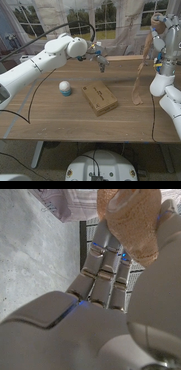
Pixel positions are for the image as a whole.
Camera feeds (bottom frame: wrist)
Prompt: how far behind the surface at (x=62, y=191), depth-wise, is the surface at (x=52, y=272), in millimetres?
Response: 306 millimeters

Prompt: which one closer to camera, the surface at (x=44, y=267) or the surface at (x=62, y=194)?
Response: The surface at (x=62, y=194)

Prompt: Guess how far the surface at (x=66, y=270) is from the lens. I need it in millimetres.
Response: 1121 millimeters

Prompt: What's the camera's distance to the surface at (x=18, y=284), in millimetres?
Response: 677 millimeters

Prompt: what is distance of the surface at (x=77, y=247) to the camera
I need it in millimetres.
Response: 1436 millimeters

